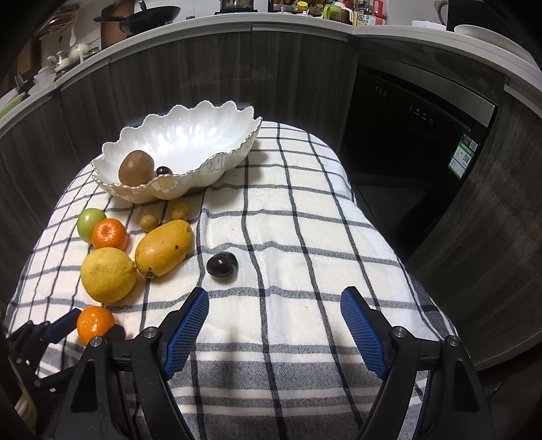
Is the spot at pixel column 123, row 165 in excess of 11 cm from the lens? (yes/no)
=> Yes
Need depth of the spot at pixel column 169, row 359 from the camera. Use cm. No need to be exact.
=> Roughly 6 cm
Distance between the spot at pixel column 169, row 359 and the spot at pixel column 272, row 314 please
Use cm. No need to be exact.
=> Roughly 12 cm
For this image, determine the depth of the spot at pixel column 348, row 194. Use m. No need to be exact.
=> Roughly 0.30 m
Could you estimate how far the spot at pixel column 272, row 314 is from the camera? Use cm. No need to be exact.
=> Roughly 18 cm
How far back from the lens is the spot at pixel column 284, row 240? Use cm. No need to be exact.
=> Roughly 23 cm
